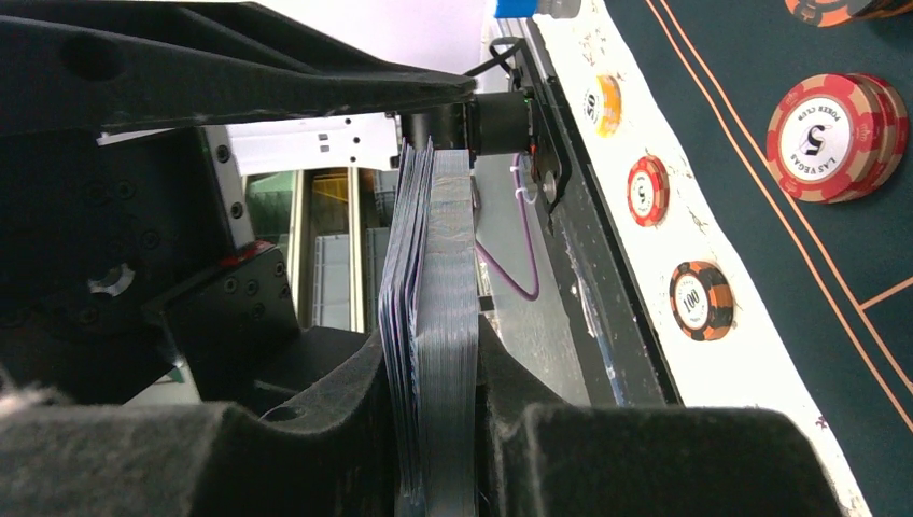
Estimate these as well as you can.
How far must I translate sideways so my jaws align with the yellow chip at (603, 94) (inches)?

3.9 inches right, approximately.

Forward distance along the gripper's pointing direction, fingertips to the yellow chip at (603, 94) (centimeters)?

Approximately 19.3 centimeters.

